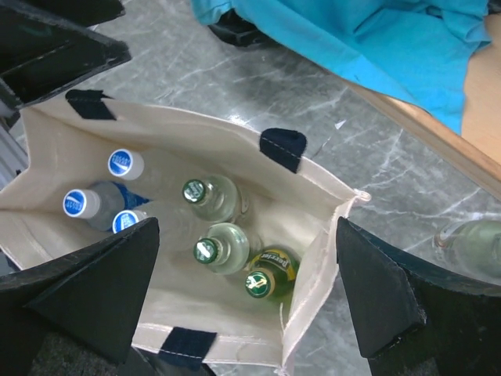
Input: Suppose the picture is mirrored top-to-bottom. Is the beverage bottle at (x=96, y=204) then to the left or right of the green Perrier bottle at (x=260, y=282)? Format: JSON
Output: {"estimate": "left"}
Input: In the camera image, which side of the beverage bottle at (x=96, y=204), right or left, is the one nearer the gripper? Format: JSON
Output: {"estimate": "right"}
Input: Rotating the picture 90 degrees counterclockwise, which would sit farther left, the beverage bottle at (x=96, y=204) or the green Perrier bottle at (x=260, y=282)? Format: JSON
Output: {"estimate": "the beverage bottle"}
